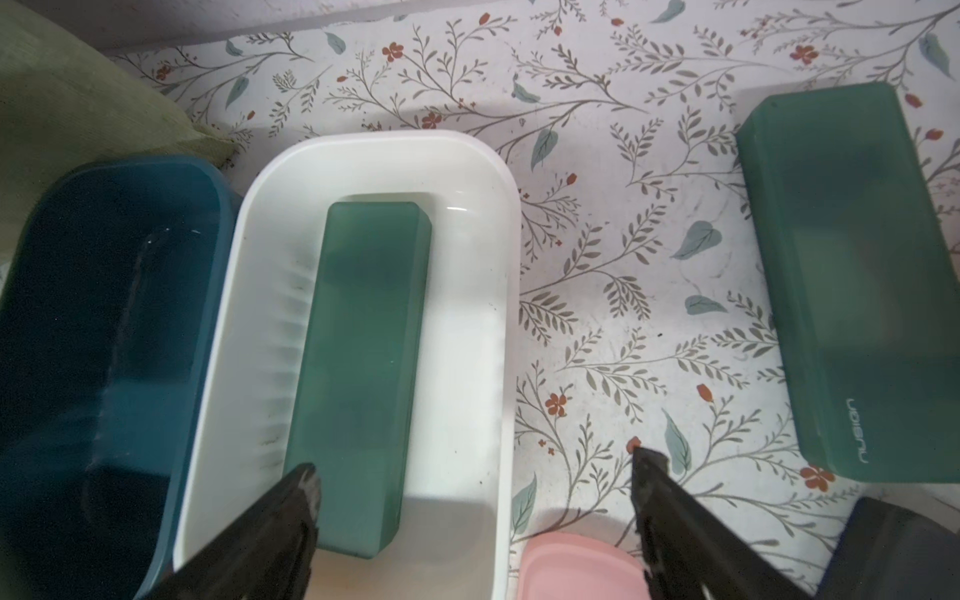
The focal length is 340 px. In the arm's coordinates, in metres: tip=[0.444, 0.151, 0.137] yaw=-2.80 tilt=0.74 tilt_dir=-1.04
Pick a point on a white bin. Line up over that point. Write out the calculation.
White bin: at (445, 557)
Where the gripper would land: (499, 451)
Error right in the image ≈ -0.042 m
Error up in the image ≈ -0.067 m
Image right, in the arm's axes = (cos(yaw), sin(yaw)) = (cos(-2.80), sin(-2.80)) = (-0.942, -0.335)
Image up, in the arm's axes = (-sin(yaw), cos(yaw)) = (0.335, -0.942)
Move = error right × image right + error up × image up = -0.042 × (-0.942, -0.335) + (-0.067) × (0.335, -0.942) = (0.017, 0.077) m
New position = tip + move = (0.444, 0.151) + (0.017, 0.077) = (0.461, 0.228) m
Length of the move = √(0.017² + 0.077²) = 0.079 m
Lined up before the move (within 0.02 m)? 0.079 ≥ 0.02, so no
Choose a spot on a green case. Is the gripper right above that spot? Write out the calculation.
Green case: at (865, 290)
Where the gripper would land: (499, 451)
Error right in the image ≈ 0.191 m
Error up in the image ≈ 0.073 m
Image right, in the arm's axes = (cos(yaw), sin(yaw)) = (cos(-2.80), sin(-2.80)) = (-0.942, -0.335)
Image up, in the arm's axes = (-sin(yaw), cos(yaw)) = (0.335, -0.942)
Move = error right × image right + error up × image up = 0.191 × (-0.942, -0.335) + 0.073 × (0.335, -0.942) = (-0.155, -0.133) m
New position = tip + move = (0.444, 0.151) + (-0.155, -0.133) = (0.289, 0.018) m
Length of the move = √((-0.155)² + (-0.133)²) = 0.204 m
Lined up (within 0.02 m)? 0.204 ≥ 0.02, so no
